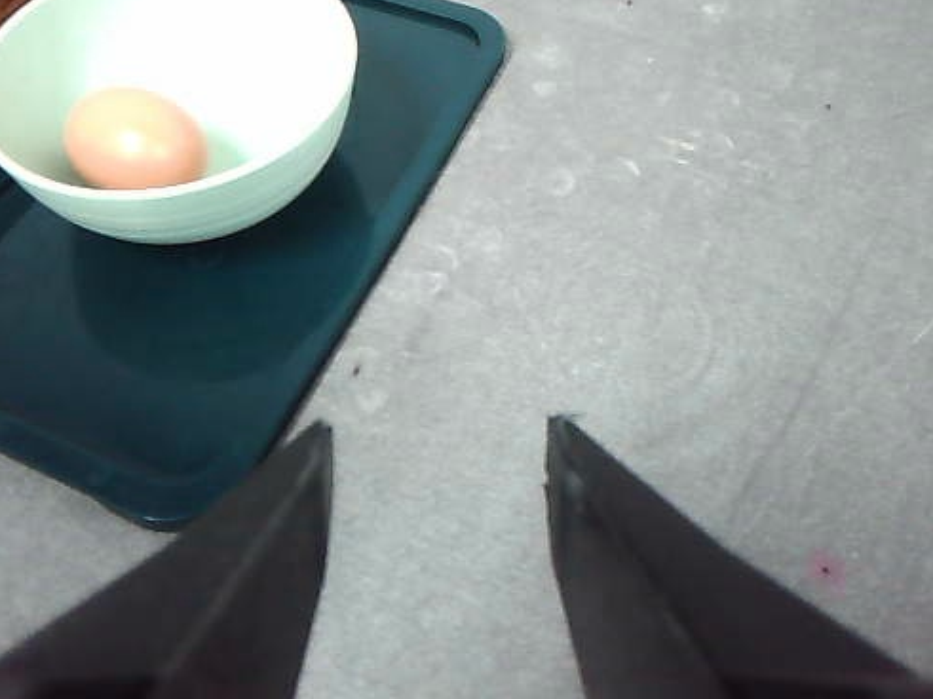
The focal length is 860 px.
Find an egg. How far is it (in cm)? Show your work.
Pixel: (130, 139)
Endpoints: (63, 138), (202, 138)
Size in the image = 202 - 63 = 139 px
Actual size: about 4.8 cm
Distance = focal length * actual size / size in the image = 860 * 4.8 / 139 = 29.7 cm
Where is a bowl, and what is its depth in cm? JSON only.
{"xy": [236, 35], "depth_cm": 34.2}
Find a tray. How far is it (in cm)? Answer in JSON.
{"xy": [139, 371], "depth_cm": 29.4}
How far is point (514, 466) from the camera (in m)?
0.276
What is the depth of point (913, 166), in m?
0.355
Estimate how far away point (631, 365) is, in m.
0.298
